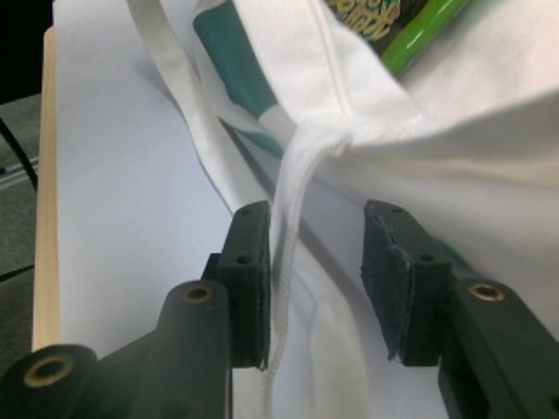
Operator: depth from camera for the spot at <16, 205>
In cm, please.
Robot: 115.5 centimetres
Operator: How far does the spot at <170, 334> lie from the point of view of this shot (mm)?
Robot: 60 millimetres
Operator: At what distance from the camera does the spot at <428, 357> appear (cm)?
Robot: 7.5 centimetres
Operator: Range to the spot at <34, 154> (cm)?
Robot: 126.6 centimetres
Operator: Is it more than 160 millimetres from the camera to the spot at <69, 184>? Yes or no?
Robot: Yes
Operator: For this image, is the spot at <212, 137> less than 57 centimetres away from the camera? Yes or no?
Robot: Yes
